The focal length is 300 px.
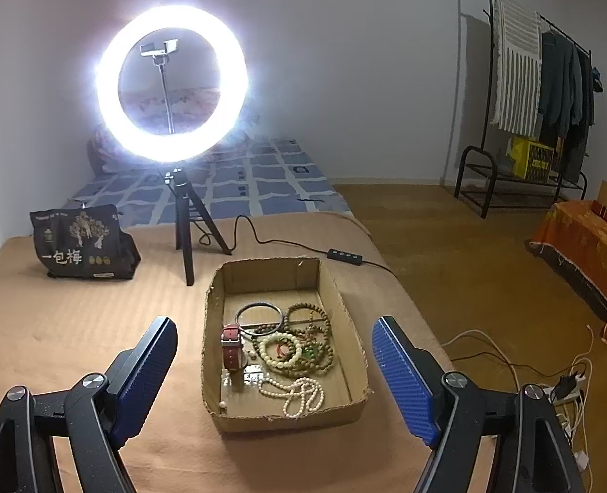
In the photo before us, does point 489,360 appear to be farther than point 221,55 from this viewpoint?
Yes

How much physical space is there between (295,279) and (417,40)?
6.044ft

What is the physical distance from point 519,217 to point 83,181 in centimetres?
252.0

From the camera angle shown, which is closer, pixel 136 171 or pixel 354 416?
pixel 354 416

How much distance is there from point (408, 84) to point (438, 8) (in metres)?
0.644

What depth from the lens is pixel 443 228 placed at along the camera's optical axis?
4.776 feet

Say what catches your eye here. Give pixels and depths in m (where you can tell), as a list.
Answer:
- red-strapped watch [231,347]: 0.322 m
- dark bangle [259,313]
- tan bedspread [39,354]: 0.306 m
- cream bead bracelet [279,350]
- pearl strand [298,395]

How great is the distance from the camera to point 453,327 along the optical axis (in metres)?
0.869

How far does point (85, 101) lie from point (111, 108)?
3.033 ft

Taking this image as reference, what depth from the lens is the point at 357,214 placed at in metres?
1.553

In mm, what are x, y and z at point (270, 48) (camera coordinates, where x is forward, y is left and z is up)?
(1382, 157, 1102)

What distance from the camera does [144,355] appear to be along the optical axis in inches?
3.28

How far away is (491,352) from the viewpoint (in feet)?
2.464

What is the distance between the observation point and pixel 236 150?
1233 mm

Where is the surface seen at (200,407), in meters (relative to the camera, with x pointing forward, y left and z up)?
(0.303, 0.119, -0.194)

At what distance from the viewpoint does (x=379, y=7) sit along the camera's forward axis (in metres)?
1.328

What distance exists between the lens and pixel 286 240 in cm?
64.9
